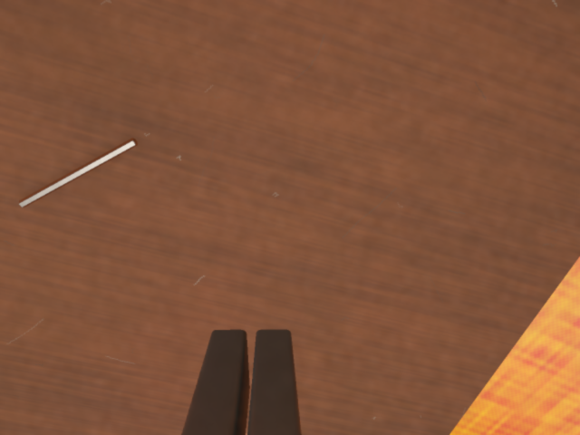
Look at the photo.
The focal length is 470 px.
How far is the point at (344,402) from where the picture was taken (cm)?
25.5
How much distance lies between the point at (359,318) and the point at (333,214), point to point (cm)?
5.9
So which is further, the point at (295,53) or the point at (359,318)?
point at (359,318)
Estimate the distance between the camera and the point at (301,126). In cm, please.
18.0
how far away is the point at (122,36) from the point at (301,126)
In cm, please.
7.0
